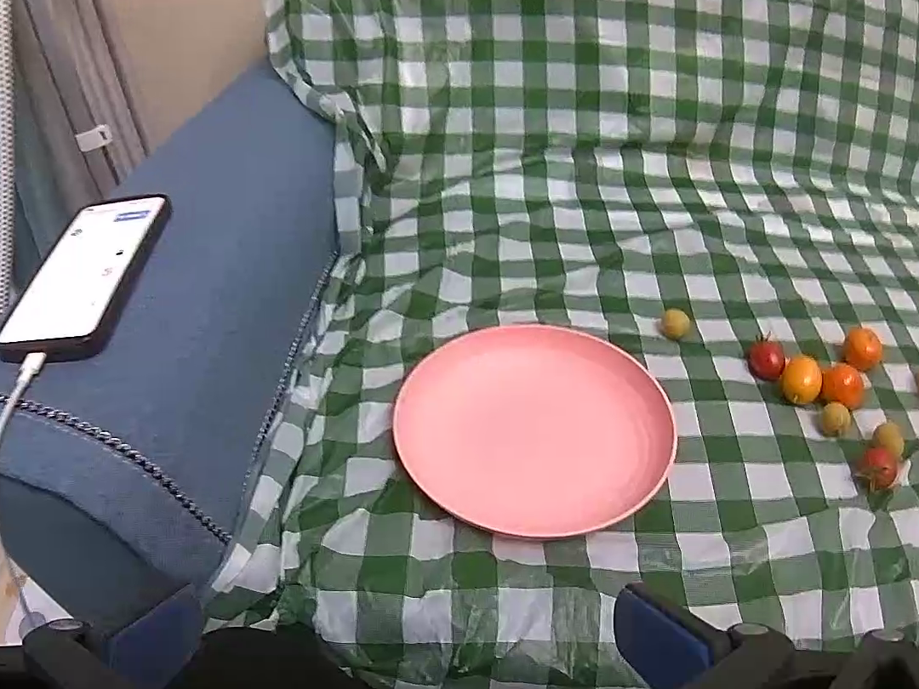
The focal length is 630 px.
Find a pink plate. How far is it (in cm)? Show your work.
Pixel: (529, 431)
Opposite edges: (393, 431), (675, 431)
Apparent size = 675 − 393 = 282 px
Physical size ≈ 20.2 cm
Depth = focal length × physical size / apparent size = 630 × 20.2 / 282 = 45.1 cm
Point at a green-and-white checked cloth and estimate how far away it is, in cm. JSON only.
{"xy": [790, 105], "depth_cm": 62.6}
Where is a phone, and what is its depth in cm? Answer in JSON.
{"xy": [66, 312], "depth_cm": 32.8}
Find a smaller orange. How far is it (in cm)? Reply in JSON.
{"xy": [841, 385], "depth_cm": 42.8}
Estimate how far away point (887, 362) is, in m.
0.47
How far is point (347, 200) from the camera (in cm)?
56.5
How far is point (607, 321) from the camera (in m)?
0.54
